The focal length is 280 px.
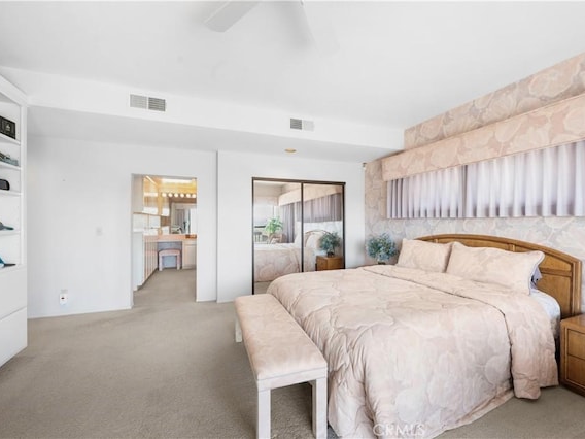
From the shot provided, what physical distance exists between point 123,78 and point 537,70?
3.84 meters

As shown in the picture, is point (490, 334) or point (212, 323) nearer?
point (490, 334)

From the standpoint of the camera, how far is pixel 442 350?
162 centimetres

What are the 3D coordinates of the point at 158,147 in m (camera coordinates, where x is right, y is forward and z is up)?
(-1.93, 4.21, 1.04)

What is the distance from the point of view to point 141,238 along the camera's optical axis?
5.46 meters

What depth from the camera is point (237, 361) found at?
2.47 meters

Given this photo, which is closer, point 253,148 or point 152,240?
point 253,148

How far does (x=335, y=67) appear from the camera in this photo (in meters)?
2.52

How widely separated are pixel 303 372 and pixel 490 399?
1315 millimetres

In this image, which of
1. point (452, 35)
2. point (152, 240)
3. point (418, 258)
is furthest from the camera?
point (152, 240)

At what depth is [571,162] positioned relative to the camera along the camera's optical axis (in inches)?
88.0

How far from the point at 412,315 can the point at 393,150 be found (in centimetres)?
310

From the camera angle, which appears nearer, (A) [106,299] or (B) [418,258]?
(B) [418,258]

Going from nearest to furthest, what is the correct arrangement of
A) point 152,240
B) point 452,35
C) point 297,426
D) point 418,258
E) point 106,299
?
point 297,426 < point 452,35 < point 418,258 < point 106,299 < point 152,240

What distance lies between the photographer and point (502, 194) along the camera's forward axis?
109 inches

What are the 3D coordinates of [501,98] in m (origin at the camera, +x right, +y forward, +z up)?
(2.16, 2.83, 1.25)

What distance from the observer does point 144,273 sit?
5700 millimetres

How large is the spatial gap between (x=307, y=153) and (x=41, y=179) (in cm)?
352

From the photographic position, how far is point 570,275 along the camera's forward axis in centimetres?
220

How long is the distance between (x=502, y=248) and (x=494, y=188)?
2.06 feet

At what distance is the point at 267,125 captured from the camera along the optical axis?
348 cm

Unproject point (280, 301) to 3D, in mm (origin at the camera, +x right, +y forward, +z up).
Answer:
(-101, 2570, -739)

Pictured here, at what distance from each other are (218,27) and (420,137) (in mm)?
3110
